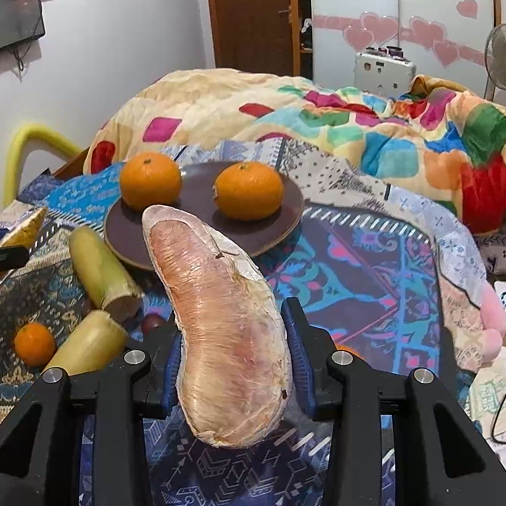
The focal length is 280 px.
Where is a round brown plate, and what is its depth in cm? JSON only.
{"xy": [121, 229], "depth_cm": 25.5}
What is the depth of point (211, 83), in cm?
75.1
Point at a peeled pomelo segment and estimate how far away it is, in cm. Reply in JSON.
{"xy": [234, 375], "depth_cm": 8.2}
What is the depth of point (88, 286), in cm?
18.5
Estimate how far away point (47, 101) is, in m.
1.034
